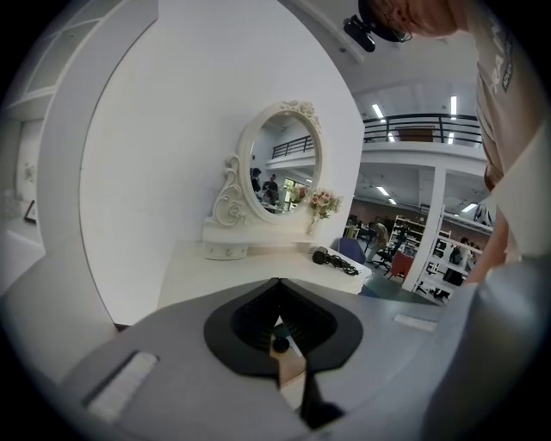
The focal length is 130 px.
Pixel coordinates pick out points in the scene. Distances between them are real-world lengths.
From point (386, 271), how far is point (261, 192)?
15.363 feet

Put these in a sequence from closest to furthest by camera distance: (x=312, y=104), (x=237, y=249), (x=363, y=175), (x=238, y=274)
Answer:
(x=238, y=274), (x=237, y=249), (x=312, y=104), (x=363, y=175)

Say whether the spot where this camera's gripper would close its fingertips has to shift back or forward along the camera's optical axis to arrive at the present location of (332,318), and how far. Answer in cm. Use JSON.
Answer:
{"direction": "back", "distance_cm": 6.0}

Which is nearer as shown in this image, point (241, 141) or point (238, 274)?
point (238, 274)

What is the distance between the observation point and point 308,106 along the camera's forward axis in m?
0.58

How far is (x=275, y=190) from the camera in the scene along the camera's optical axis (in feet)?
2.23

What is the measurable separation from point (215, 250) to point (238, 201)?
0.23 m

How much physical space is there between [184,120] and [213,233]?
0.48 meters

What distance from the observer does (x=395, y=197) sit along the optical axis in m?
4.76

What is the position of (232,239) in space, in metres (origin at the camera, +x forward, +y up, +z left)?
(0.492, -0.083, 0.169)

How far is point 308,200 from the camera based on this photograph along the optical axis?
2.389 ft

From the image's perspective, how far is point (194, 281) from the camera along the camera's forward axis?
1.073 feet

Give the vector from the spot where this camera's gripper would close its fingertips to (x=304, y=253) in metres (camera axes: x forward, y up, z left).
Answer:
(0.630, -0.157, -0.158)

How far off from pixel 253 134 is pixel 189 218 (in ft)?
1.50

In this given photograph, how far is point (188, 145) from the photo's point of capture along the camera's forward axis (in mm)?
424

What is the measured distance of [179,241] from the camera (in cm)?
50.2

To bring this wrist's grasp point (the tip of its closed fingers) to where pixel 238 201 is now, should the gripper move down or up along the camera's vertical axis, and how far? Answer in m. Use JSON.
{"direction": "up", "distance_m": 0.128}

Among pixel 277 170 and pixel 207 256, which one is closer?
pixel 207 256

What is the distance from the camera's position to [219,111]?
1.433 ft

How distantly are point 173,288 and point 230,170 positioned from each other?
462 mm

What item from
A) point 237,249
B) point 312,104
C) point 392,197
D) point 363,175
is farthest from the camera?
point 392,197

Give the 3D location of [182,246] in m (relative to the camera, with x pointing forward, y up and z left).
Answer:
(0.478, -0.123, 0.396)

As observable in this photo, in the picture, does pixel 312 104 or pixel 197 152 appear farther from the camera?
pixel 312 104

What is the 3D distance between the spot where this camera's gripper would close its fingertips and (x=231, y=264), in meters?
0.42

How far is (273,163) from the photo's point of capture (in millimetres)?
626

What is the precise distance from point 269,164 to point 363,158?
11.164 feet

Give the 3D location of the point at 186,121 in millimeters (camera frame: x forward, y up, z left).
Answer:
(387, 384, 357)
